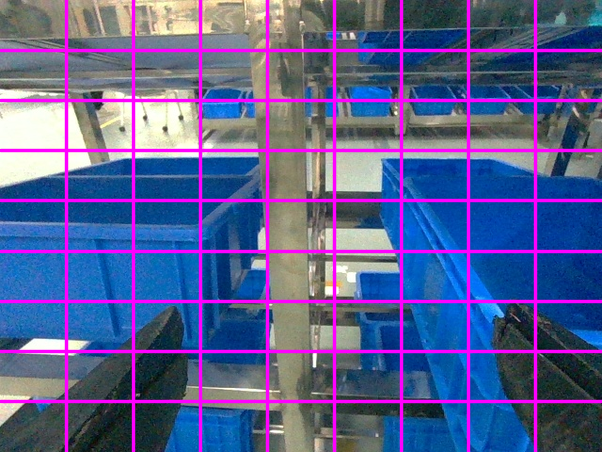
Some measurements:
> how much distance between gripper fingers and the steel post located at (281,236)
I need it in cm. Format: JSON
{"result_cm": 23.1}
